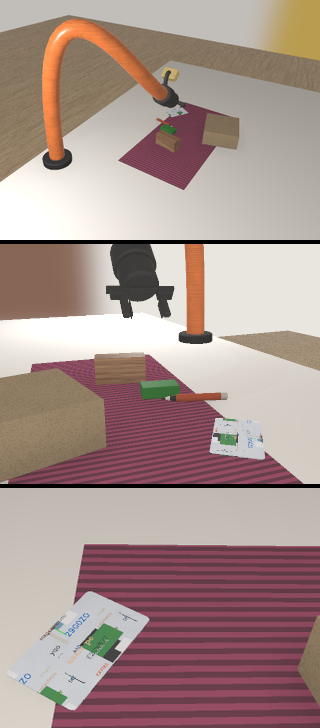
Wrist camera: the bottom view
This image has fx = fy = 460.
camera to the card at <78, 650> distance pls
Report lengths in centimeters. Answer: Close to 30.6cm.
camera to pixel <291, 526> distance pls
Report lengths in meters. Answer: I'd say 0.394m.
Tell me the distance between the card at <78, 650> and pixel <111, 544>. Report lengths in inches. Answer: Approximately 4.3in.
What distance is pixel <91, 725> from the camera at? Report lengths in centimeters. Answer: 26.9cm or so.
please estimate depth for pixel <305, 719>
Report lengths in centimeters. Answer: It's 26.8cm away.
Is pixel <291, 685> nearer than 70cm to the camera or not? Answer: Yes
